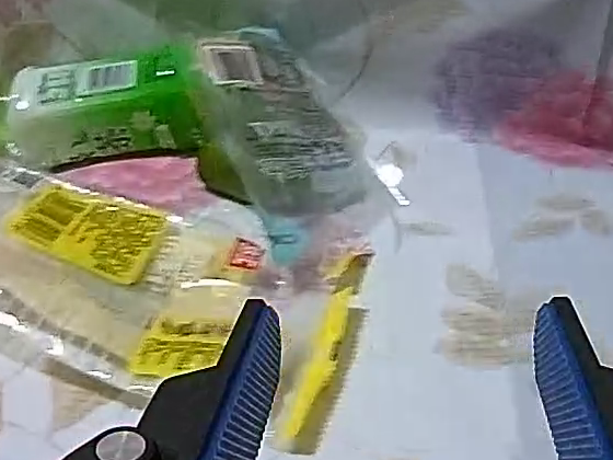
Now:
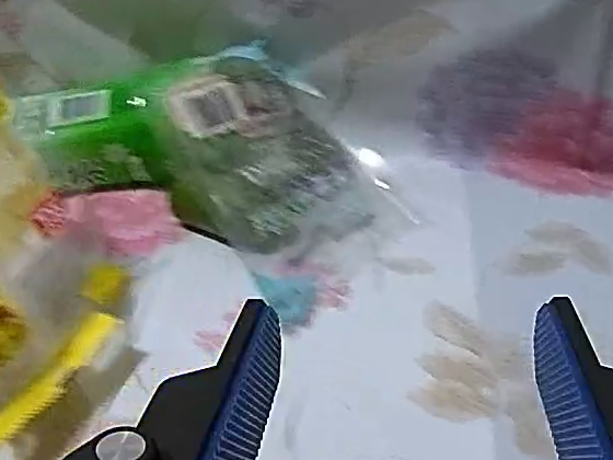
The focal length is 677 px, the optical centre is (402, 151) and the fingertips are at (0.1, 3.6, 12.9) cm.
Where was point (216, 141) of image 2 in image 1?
[243, 109]
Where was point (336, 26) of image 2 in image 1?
[356, 5]
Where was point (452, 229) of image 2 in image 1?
[467, 196]
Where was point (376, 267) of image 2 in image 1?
[397, 230]
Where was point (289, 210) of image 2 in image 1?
[311, 178]
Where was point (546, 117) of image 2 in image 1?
[552, 95]
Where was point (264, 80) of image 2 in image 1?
[287, 55]
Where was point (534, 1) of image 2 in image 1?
out of view
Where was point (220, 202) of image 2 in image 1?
[246, 168]
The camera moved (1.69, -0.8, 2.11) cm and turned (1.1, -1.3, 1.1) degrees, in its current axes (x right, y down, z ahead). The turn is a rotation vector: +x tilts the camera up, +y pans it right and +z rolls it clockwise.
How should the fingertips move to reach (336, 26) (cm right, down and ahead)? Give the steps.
Match in image 1: (356, 5)
Lens distortion: small
Without the rotation = (356, 5) rotated by (-1.1, 1.3, -1.1) degrees = (369, 19)
Disparity in x = 369 - 336 = 33 px
Pixels from centre = 369 - 402 = -33 px
Depth = (focal length × move right - pixels from centre × move ahead) / disparity = (677 × 1.69 - (-33) × 2.11) / 33 = (1144.13 - (-69.63)) / 33 = 1213.76 / 33 = 36.8 cm
Right of the camera = (x - centre x) × depth / focal length = (336 - 402) × 36.8 / 677 = -3.6 cm
Down from the camera = (y - centre y) × depth / focal length = (26 - 151) × 36.8 / 677 = -6.8 cm
Offset = (right, down, depth) - fingertips = (-3.6, -6.8, 36.8) - (0.1, 3.6, 12.9) = (-3.7, -10.4, 23.9) cm
Would the fingertips close on that exact spot? no
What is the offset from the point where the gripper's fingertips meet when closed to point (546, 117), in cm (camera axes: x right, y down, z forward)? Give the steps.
Match in image 1: (552, 95)
Lens distortion: small
Without the rotation = (552, 95) rotated by (-1.1, 1.3, -1.1) degrees = (567, 105)
Disparity in x = 567 - 546 = 21 px
Pixels from centre = 567 - 402 = 165 px
Depth = (focal length × move right - pixels from centre × move ahead) / disparity = (677 × 1.69 - 165 × 2.11) / 21 = (1144.13 - 348.15) / 21 = 795.98 / 21 = 37.9 cm
Right of the camera ≈ 8.2 cm
Down from the camera ≈ -1.9 cm
Offset = (right, down, depth) - fingertips = (8.2, -1.9, 37.9) - (0.1, 3.6, 12.9) = (8.1, -5.5, 25.0) cm
Would the fingertips close on that exact spot? no
